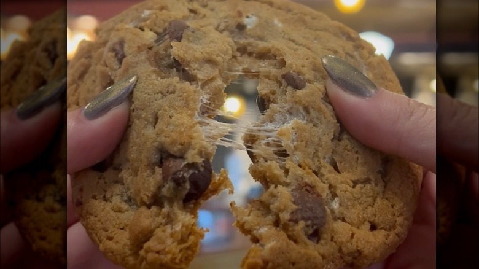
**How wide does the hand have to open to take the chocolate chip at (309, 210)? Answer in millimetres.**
10 millimetres

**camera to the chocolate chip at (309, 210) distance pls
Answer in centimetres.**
19.4 centimetres

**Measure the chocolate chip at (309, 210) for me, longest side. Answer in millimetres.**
16 millimetres

